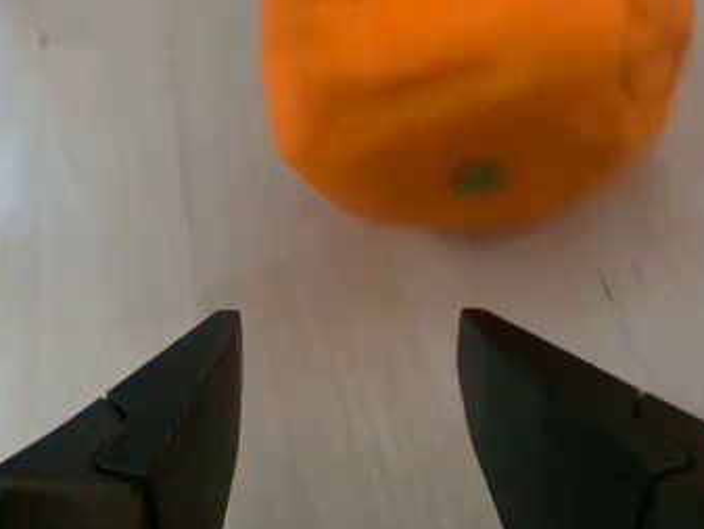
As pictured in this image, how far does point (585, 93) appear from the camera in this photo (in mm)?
94

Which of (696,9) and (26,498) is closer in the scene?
(26,498)

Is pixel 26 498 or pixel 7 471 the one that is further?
pixel 7 471

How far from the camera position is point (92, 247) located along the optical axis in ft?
0.58

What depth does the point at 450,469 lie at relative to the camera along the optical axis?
12.8 cm

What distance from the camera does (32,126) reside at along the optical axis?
0.20 meters

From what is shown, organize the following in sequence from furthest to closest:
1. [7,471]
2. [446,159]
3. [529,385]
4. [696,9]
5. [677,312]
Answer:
[696,9] > [677,312] > [446,159] > [529,385] > [7,471]

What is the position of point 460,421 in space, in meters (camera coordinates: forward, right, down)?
(0.131, 0.020, 0.029)

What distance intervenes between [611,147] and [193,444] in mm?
75

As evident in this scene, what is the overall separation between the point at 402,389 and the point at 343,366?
13 millimetres

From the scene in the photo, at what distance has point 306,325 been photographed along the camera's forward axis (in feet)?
0.49

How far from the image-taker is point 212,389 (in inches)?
3.18

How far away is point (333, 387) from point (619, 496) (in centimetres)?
7.9

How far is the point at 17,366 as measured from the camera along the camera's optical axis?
6.67 inches

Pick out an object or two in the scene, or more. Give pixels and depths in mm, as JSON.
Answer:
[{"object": "orange", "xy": [477, 36], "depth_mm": 90}]

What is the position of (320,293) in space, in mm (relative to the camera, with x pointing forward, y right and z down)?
(150, -7, 6)

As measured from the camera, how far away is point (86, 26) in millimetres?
217
